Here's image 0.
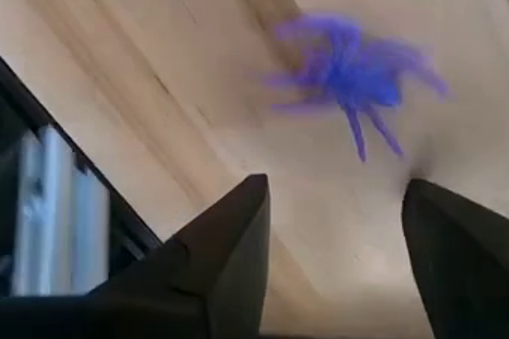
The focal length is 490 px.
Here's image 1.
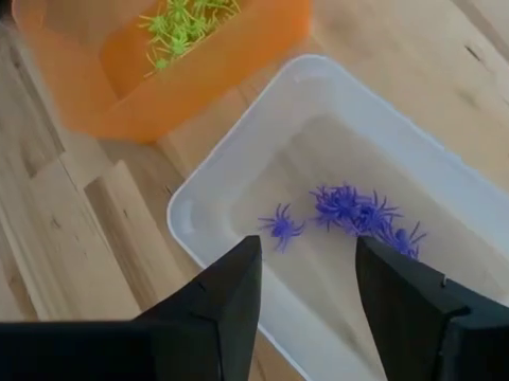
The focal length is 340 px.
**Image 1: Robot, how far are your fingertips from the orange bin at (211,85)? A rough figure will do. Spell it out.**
Seven inches

